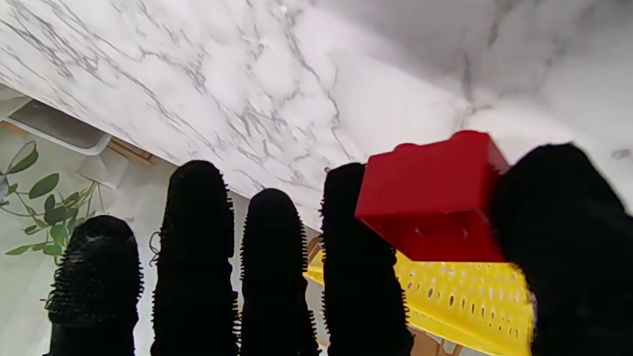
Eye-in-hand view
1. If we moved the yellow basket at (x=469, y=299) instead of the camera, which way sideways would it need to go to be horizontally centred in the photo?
Left.
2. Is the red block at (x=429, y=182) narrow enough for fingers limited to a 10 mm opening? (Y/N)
N.
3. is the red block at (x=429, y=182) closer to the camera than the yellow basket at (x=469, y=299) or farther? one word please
Closer.
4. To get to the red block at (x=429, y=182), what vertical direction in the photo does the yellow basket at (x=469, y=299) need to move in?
Up.
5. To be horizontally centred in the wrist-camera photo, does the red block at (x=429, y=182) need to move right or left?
Left.
